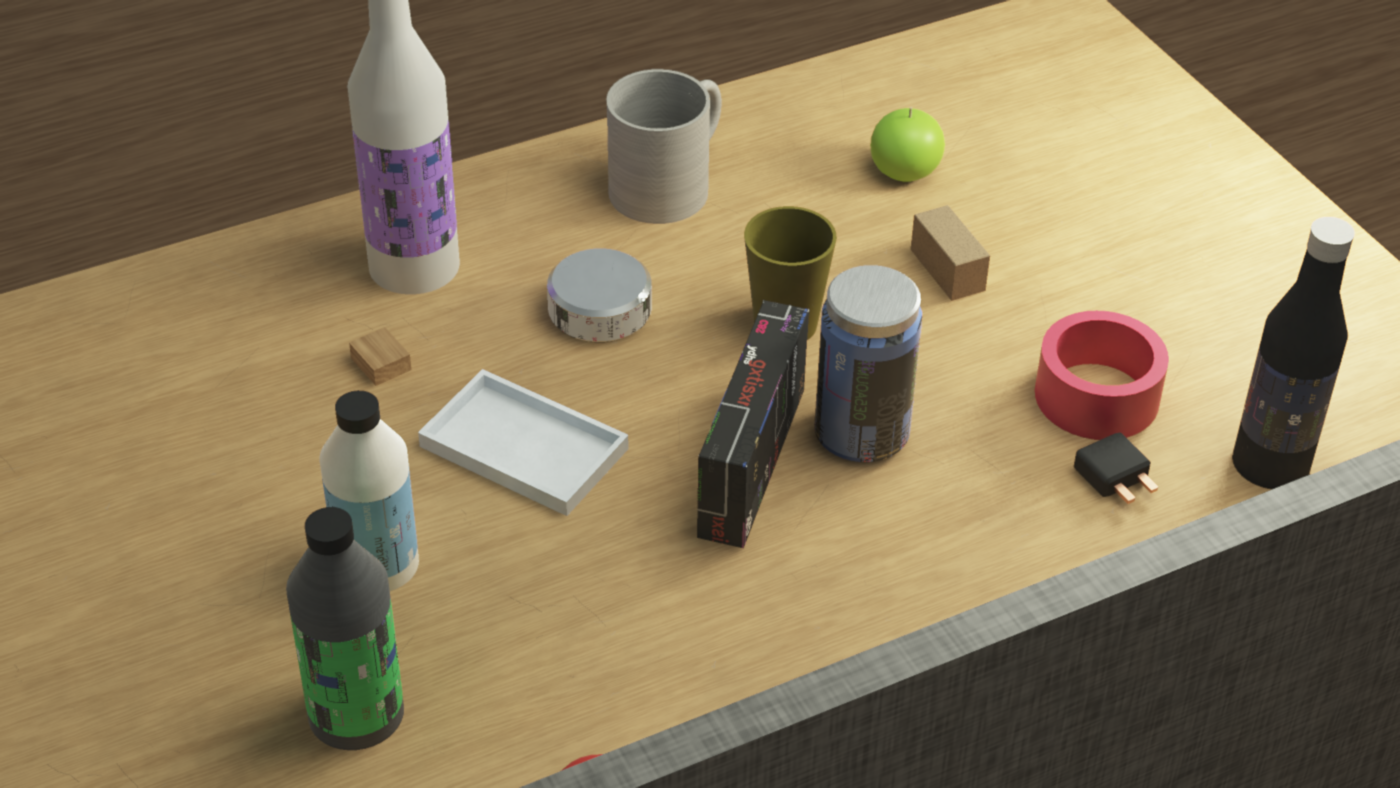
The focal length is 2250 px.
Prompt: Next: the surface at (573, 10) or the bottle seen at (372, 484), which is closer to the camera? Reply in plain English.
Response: For the surface at (573, 10) versus the bottle seen at (372, 484), closer to the camera is the bottle seen at (372, 484).

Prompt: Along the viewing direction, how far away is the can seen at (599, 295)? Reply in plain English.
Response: The z-distance from the camera to the can seen at (599, 295) is 1.82 m.

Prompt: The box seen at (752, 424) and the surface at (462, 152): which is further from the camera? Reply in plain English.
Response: Comparing how far the box seen at (752, 424) and the surface at (462, 152) are from the camera, the farther is the surface at (462, 152).

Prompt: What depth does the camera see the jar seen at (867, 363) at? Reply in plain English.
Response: Measured from the camera, the jar seen at (867, 363) is 1.65 m away.

